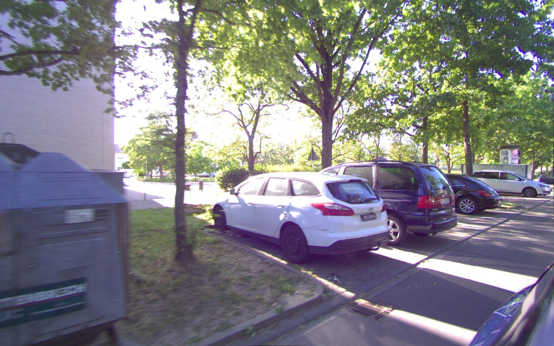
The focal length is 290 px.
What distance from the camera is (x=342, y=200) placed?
439 cm

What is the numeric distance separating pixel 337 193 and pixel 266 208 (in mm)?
1532

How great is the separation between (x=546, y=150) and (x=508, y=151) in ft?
114

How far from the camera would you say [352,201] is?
4.46 m

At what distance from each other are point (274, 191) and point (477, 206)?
9.09 metres

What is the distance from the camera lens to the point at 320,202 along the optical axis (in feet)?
14.7

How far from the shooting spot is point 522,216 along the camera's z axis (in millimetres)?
9975

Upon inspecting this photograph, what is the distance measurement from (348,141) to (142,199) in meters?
18.4

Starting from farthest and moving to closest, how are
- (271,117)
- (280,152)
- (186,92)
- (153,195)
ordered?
(280,152), (271,117), (153,195), (186,92)

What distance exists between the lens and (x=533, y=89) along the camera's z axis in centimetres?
3293

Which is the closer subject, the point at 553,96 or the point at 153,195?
the point at 153,195

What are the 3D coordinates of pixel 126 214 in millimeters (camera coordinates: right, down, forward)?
(-4443, 1293, 8661)

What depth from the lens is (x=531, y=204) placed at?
44.3ft

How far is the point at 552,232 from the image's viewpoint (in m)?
7.15

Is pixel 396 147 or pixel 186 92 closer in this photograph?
pixel 186 92

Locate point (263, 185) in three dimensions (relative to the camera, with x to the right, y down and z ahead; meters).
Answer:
(-0.19, 0.30, 5.72)

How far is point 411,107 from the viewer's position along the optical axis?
50.5 ft

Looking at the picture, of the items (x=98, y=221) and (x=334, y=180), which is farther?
(x=98, y=221)

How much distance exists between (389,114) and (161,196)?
1745 centimetres

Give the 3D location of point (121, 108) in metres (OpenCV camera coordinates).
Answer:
(-5.36, -2.09, 10.10)

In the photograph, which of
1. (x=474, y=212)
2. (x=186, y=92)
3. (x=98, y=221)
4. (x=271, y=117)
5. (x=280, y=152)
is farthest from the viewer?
(x=280, y=152)

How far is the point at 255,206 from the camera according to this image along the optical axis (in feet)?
18.6

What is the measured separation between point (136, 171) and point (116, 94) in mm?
70211
